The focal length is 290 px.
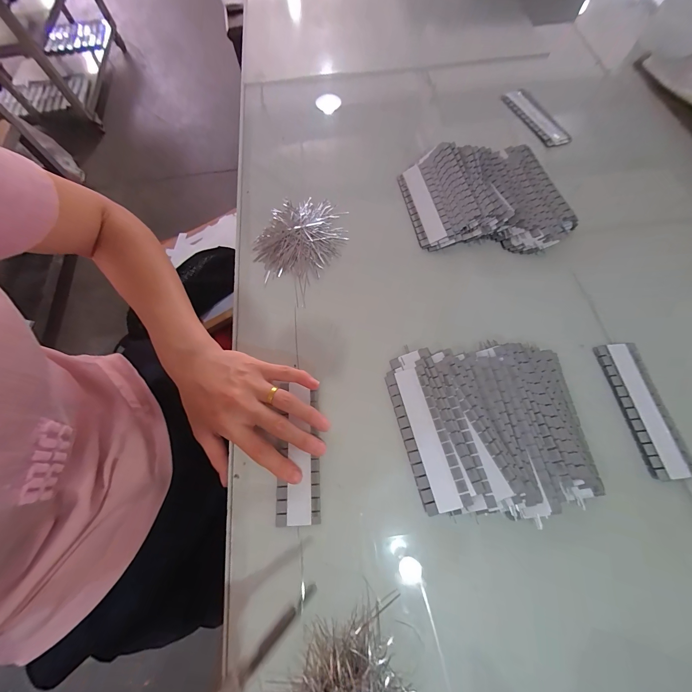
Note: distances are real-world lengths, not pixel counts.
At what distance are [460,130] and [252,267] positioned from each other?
50.7 centimetres

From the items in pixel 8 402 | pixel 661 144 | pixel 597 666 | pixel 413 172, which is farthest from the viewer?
pixel 661 144

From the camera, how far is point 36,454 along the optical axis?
0.653 ft

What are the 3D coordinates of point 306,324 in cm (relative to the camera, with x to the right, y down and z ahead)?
(-4.4, -2.4, 33.1)

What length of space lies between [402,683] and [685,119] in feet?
2.495

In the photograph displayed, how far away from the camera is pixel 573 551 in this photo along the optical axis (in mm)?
242

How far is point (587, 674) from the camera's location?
0.684 ft

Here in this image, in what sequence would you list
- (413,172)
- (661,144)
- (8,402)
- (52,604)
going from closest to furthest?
(8,402), (52,604), (413,172), (661,144)

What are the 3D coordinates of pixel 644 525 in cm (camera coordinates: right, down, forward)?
(24.7, 14.8, 24.1)

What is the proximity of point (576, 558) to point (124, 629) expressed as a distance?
1.500 ft

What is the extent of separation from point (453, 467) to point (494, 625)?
0.117 meters

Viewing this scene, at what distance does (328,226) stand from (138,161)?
6.907 ft

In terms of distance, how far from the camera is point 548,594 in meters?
0.232

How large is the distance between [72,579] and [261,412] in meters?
0.238

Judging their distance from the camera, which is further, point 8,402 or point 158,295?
point 158,295

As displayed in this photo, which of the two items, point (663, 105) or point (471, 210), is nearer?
point (471, 210)

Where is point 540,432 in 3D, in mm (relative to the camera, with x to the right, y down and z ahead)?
(173, 77, 260)

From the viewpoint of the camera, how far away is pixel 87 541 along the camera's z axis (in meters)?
0.275

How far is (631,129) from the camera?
18.95 inches

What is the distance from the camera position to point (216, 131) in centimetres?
170.2

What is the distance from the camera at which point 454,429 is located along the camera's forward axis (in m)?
0.267

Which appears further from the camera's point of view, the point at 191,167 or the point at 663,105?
the point at 191,167

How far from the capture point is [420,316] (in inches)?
16.20
